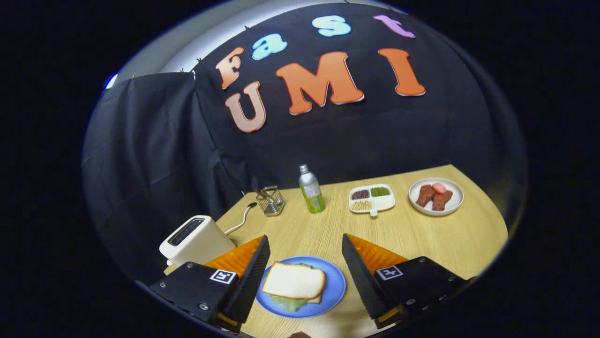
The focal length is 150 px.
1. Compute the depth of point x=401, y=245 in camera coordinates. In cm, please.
29.3 cm.
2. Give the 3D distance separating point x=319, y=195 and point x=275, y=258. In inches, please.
11.4 in.
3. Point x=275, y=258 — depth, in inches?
15.3 in.
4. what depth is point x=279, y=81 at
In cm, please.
66.2 cm.
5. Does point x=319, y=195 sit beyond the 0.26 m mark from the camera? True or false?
True.
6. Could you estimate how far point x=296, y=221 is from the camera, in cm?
54.8 cm.
